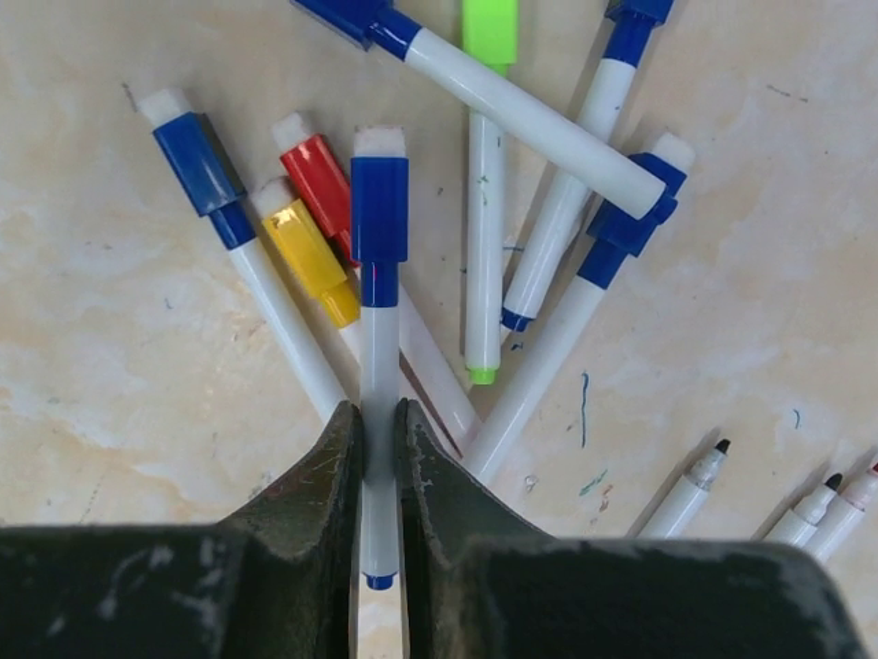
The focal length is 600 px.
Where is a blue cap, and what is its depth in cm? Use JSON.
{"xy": [195, 154], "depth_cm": 14.3}
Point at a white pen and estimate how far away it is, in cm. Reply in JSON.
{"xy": [683, 501], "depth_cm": 18.1}
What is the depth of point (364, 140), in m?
0.131
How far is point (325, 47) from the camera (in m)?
0.149
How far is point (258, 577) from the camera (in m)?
0.035
